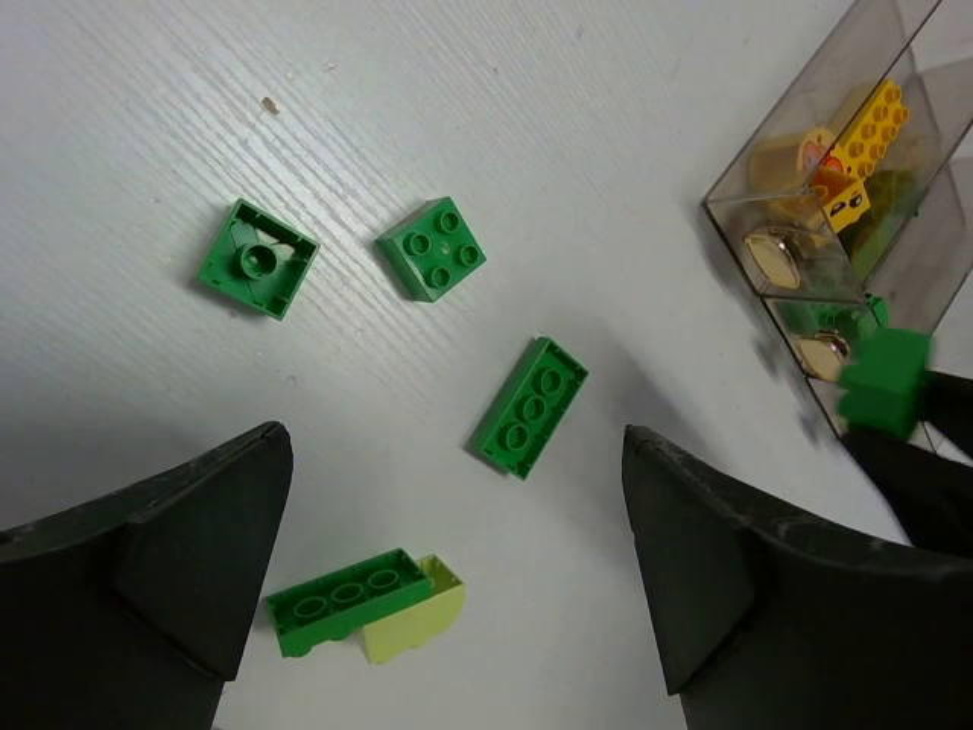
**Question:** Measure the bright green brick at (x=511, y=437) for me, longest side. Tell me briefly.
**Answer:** around 6.4 cm

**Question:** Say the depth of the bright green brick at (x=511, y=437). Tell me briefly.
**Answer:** About 29.2 cm.

